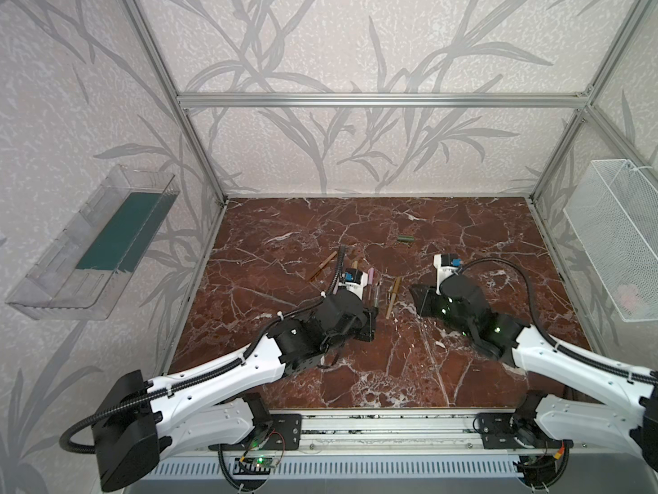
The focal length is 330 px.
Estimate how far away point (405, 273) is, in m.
1.029
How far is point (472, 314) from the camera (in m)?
0.610
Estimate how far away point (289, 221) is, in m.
1.161
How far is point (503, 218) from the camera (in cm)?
117.7
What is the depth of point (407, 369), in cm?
84.7
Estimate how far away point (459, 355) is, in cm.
86.9
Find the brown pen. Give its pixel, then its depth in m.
(332, 255), 1.071 m
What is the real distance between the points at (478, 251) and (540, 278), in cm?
19.9
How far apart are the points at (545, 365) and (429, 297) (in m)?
0.244
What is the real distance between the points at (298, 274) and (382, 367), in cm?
37.2
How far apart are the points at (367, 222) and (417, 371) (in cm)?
51.7
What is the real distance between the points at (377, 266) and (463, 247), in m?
0.295
